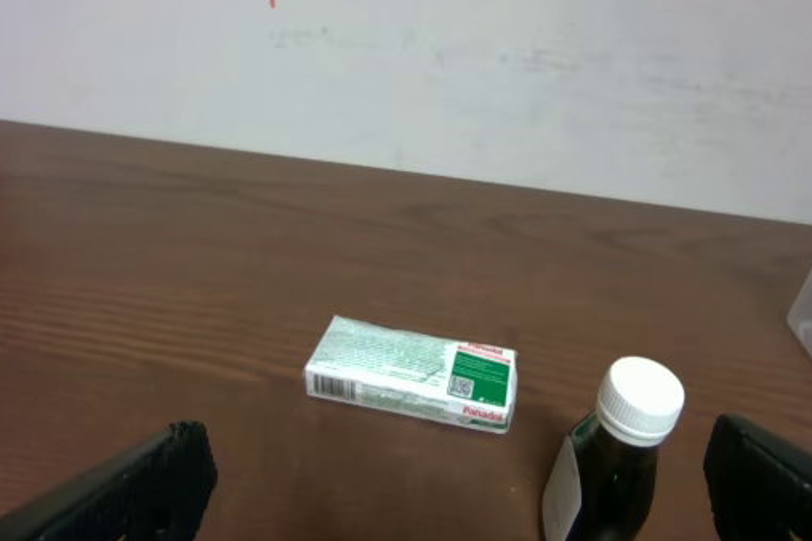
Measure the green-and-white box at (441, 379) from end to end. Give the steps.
Actual span: about 12.1 cm
Endpoints: (314, 355), (514, 393)
Apparent span = sqrt((514 - 314)^2 + (393 - 355)^2) = 204 px
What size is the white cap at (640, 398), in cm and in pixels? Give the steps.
Actual span: about 3.3 cm
Endpoints: (621, 438), (658, 364)
Apparent span = sqrt((658 - 621)^2 + (438 - 364)^2) = 83 px
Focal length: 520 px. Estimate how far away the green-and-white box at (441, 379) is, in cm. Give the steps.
Depth = focal length * actual span / apparent span = 520 * 12.1 / 204 = 30.8 cm
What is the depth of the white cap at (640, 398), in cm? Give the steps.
Depth = focal length * actual span / apparent span = 520 * 3.3 / 83 = 20.7 cm
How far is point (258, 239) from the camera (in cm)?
46.3
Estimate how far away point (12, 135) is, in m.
0.59
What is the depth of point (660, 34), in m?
0.53
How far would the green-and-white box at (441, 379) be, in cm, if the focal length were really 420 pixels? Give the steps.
Depth = focal length * actual span / apparent span = 420 * 12.1 / 204 = 24.9 cm
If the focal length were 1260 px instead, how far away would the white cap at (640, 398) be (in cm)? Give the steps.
Depth = focal length * actual span / apparent span = 1260 * 3.3 / 83 = 50.1 cm
